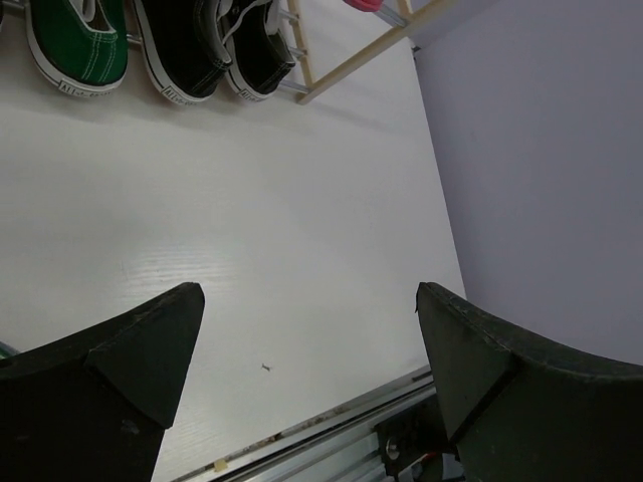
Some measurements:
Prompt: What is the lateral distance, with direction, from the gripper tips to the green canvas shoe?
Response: The lateral move that lines the hand up with the green canvas shoe is 168 millimeters to the left.

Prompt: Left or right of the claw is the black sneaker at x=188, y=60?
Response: Aligning the TCP with the black sneaker at x=188, y=60 requires a shift to the left.

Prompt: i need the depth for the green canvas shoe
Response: In camera coordinates, the green canvas shoe has a depth of 274 millimeters.

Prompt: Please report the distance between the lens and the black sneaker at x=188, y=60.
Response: The black sneaker at x=188, y=60 lies at roughly 351 millimeters from the camera.

